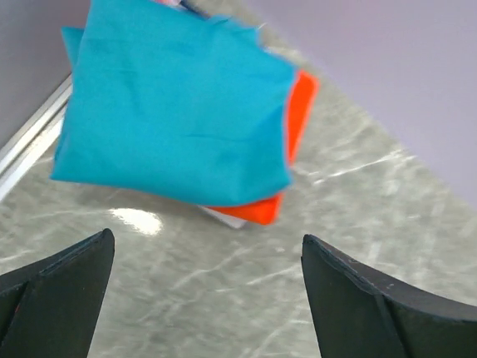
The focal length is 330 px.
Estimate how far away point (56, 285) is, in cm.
9.8
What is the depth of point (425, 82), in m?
0.428
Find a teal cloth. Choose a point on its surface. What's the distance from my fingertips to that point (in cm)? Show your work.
Where the fingertips would meet: pixel (206, 240), depth ≈ 14.9 cm
Teal cloth: pixel (177, 103), depth ≈ 31.1 cm
Ahead = object depth - fingertip depth = 31.1 - 14.9 = 16.2 cm
Right of the fingertips ≈ -3.5 cm
Down from the fingertips ≈ -11.2 cm
Total distance = √(ahead² + right² + down²) = √(16.2² + (-3.5)² + (-11.2)²) = 20.0 cm
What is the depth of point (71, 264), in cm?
10.7
